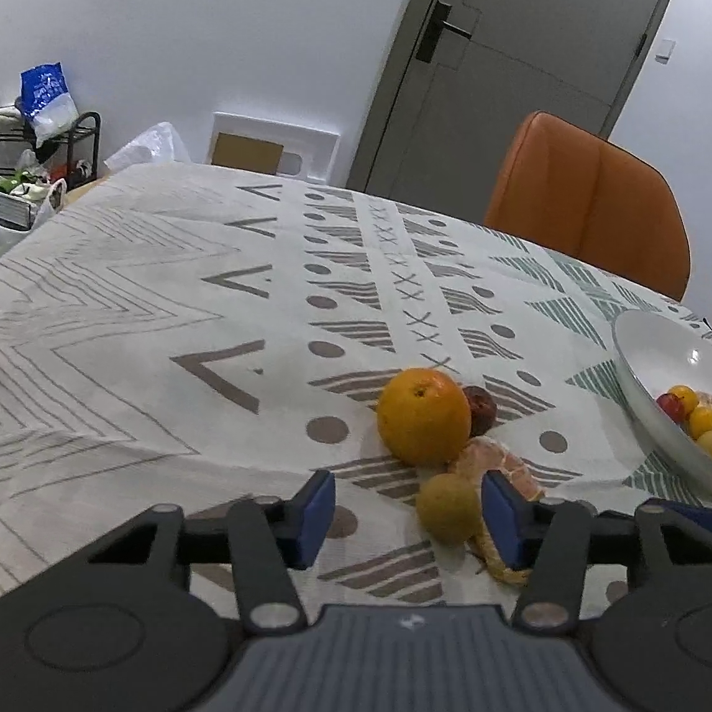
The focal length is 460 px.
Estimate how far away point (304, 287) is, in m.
0.277
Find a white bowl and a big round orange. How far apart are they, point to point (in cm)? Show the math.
White bowl: pixel (658, 352), depth: about 35.4 cm
Big round orange: pixel (424, 411), depth: about 18.9 cm
Offset across the image: about 20.8 cm
Depth offset = 35.4 - 18.9 = 16.5 cm
Total distance = sqrt(offset across the image^2 + depth offset^2) = sqrt(20.8^2 + 16.5^2) = 26.5 cm
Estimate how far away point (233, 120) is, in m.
1.338
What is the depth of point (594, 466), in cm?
24.1
